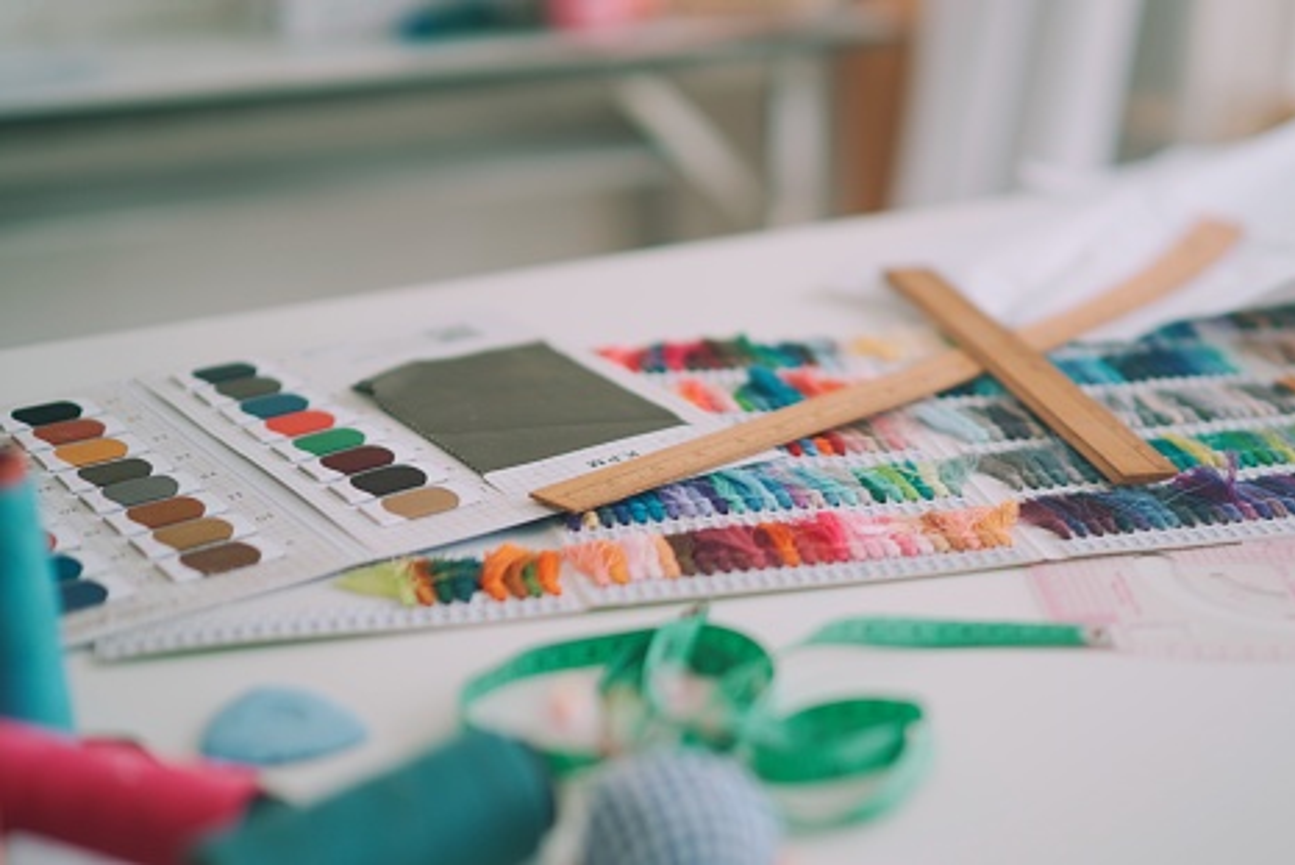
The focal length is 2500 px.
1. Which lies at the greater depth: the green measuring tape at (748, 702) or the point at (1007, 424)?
the point at (1007, 424)
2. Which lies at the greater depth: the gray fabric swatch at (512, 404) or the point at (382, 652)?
the gray fabric swatch at (512, 404)
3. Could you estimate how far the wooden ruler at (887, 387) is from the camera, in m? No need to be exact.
about 1.07 m
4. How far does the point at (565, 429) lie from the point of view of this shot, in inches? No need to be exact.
about 40 in
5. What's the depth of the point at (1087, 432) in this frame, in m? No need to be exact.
about 1.02 m
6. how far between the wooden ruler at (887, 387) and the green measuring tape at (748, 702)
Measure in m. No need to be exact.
about 0.27 m
